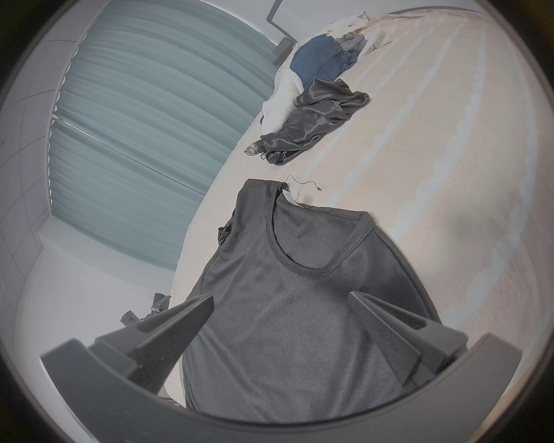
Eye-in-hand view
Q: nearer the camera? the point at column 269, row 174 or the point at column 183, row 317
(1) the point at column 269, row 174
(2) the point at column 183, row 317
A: 2
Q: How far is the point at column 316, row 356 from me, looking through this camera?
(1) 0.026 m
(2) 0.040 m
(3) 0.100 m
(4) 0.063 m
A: 3
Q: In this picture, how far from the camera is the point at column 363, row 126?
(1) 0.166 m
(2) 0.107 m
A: 1
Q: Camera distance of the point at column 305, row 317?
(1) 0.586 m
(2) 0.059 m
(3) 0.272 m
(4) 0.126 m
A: 4
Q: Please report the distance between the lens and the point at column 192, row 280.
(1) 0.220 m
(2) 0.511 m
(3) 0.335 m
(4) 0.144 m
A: 2
